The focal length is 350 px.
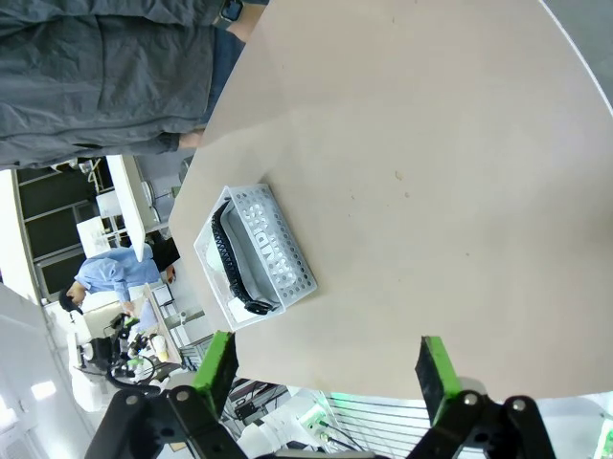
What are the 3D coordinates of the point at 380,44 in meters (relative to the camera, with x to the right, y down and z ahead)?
(0.074, -0.183, 0.285)

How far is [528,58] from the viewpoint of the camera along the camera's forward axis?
18.7cm

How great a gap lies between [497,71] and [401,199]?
0.16 meters

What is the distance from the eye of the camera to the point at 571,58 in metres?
0.16

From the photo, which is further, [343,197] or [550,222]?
[343,197]

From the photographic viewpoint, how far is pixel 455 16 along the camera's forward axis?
21.7 cm

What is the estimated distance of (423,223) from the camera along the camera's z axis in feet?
1.07

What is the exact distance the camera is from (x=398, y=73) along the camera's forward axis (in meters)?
0.28

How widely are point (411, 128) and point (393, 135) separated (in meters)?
0.02

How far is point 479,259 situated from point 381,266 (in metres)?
0.13

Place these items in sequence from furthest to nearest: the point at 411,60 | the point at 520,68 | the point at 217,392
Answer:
the point at 411,60
the point at 520,68
the point at 217,392

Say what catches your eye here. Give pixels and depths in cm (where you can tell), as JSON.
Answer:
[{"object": "grey pouch", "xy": [260, 239], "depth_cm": 48.3}, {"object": "white perforated basket", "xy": [292, 268], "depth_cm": 49.4}, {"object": "black strap", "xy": [227, 253]}]

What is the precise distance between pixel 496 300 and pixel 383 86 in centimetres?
22.6

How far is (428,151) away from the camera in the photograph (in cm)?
29.9

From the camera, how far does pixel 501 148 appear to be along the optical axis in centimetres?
23.8

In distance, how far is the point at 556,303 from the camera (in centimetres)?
23.2

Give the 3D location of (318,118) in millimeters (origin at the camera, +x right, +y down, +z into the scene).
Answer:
(20, -142, 389)

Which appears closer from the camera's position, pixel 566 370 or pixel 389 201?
pixel 566 370
